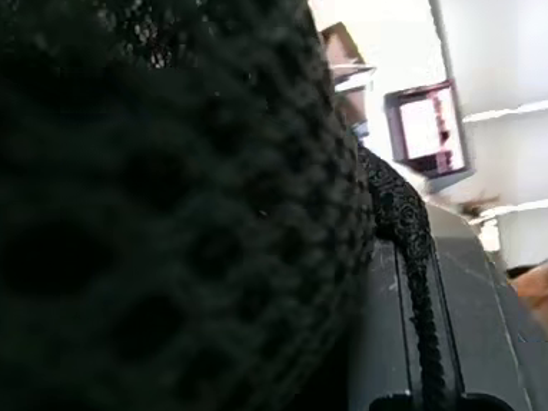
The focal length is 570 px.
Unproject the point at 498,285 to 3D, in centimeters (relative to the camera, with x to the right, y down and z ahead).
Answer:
(2.9, 1.0, 7.1)

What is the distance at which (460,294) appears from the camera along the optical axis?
0.224ft

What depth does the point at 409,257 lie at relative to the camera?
73mm

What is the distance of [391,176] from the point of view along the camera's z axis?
0.085m

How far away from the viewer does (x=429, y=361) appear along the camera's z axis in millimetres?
62

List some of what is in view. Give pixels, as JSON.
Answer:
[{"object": "thin cord", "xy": [418, 311]}, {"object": "mesh-like black fabric", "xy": [93, 196]}]

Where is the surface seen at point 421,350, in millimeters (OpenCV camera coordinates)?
(17, 17, 64)

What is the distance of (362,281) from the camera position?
0.070m

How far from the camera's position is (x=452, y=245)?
0.075 m

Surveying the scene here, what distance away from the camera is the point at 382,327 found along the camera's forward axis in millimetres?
66

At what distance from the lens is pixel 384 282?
0.071 metres
